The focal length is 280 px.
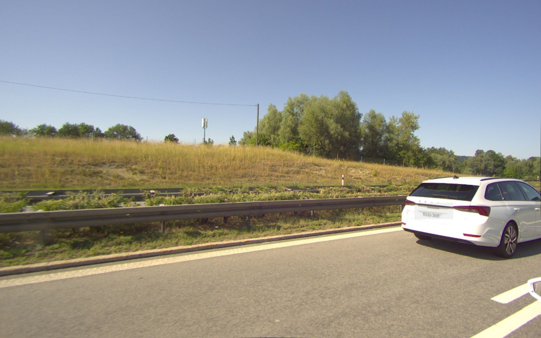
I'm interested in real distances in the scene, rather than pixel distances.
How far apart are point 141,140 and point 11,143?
10520 mm

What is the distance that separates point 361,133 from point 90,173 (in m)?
45.0

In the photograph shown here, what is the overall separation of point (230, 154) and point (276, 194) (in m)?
22.6

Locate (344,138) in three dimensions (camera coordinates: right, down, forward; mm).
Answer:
(13397, -5884, 51859)

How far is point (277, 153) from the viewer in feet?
111

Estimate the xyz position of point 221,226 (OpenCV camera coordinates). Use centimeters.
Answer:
(-123, 128, 671)

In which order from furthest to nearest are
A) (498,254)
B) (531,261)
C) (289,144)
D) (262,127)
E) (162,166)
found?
(262,127) → (289,144) → (162,166) → (498,254) → (531,261)

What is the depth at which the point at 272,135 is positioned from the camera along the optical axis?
57.3 metres

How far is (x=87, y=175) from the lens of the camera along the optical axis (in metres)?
20.8

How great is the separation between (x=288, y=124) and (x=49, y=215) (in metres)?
51.1

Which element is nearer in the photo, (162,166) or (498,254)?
(498,254)

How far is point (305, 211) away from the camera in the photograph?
8.05 meters

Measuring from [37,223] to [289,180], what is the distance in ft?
81.6

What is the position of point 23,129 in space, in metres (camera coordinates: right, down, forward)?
(-22.41, -3.63, 25.01)

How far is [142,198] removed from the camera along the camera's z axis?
270 inches

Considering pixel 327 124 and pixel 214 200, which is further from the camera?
pixel 327 124

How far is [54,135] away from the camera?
25.3 m

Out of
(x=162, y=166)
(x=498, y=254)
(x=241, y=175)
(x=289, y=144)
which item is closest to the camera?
(x=498, y=254)

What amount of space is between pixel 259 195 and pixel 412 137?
232ft

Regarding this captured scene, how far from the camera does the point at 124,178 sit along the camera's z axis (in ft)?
70.1

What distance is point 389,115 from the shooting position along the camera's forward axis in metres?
74.2

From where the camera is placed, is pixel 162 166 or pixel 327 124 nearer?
pixel 162 166

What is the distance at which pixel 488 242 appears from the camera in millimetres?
4772
